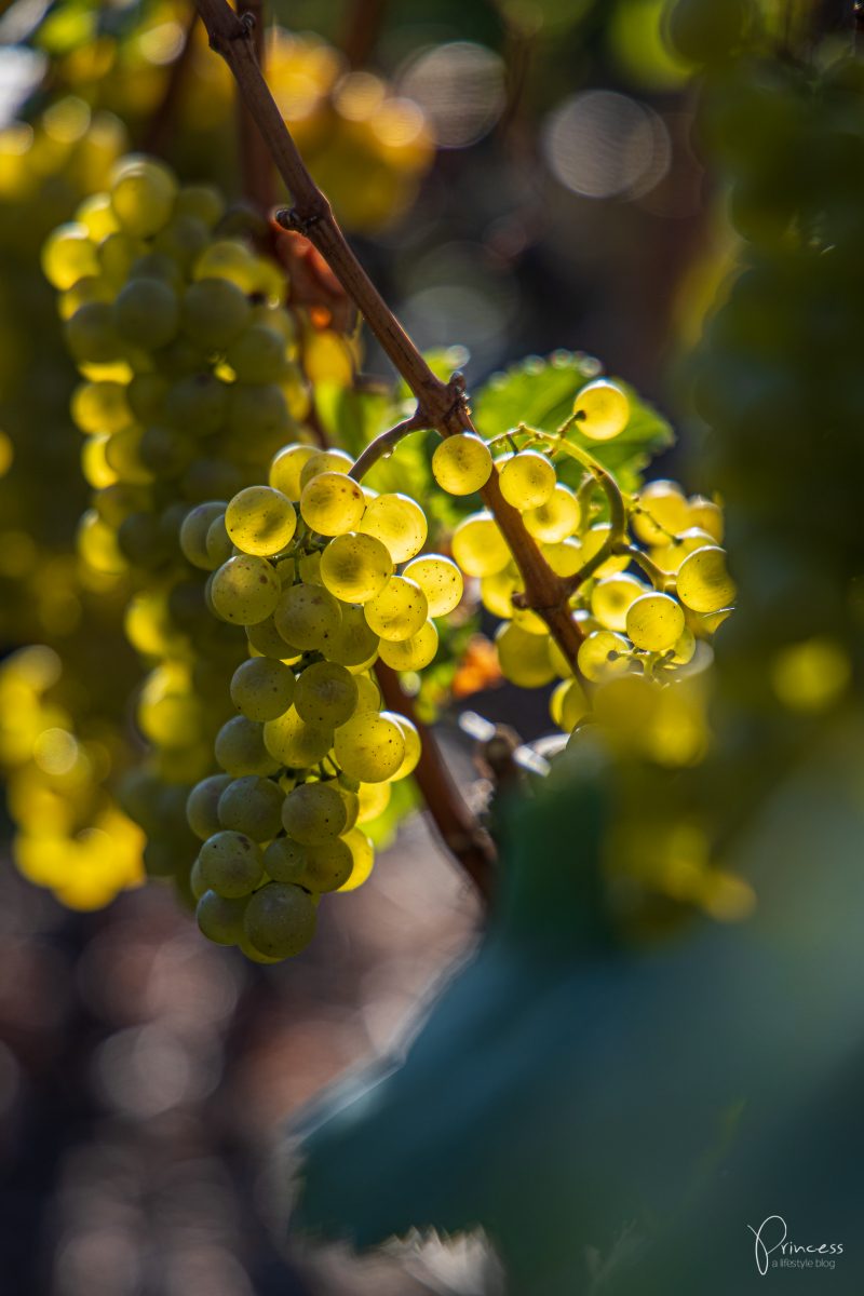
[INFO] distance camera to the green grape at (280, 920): 31.8 cm.
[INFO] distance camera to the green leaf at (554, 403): 40.3 cm.
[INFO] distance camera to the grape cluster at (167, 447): 37.9 cm.
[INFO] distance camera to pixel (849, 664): 27.4 cm.
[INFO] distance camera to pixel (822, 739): 27.1 cm.
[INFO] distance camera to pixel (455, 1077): 27.8 cm.
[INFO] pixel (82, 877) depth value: 46.8 cm.
